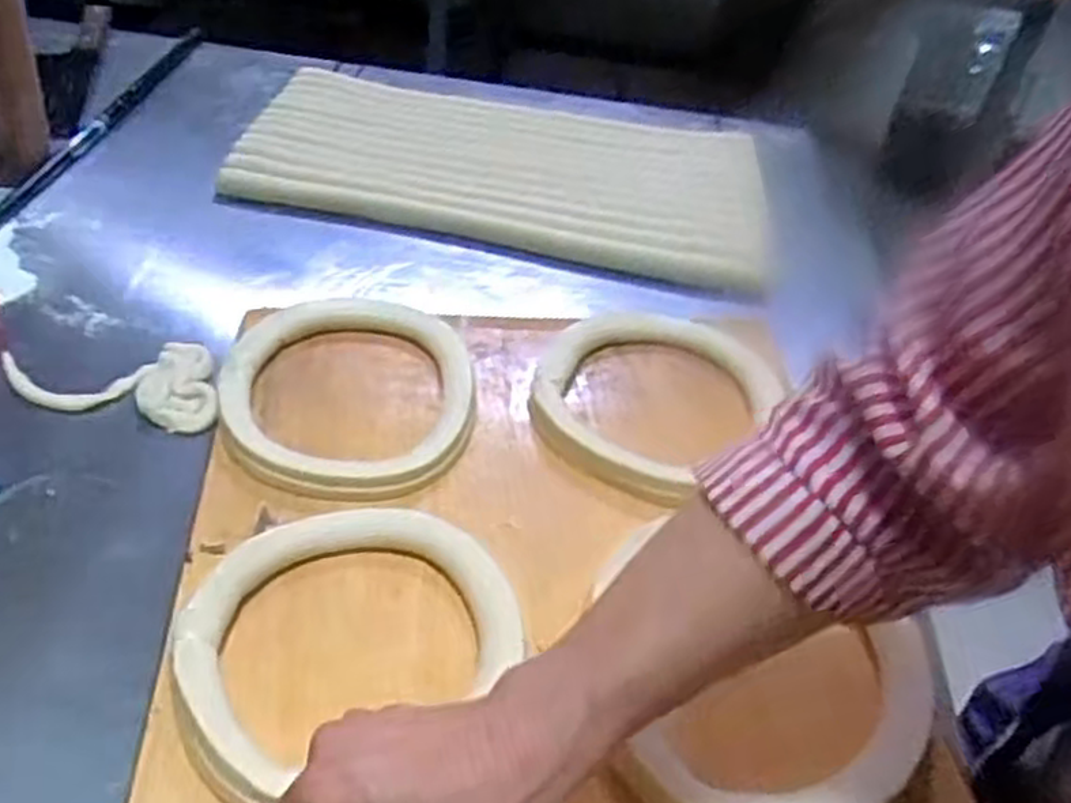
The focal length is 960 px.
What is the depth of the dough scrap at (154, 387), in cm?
63.5
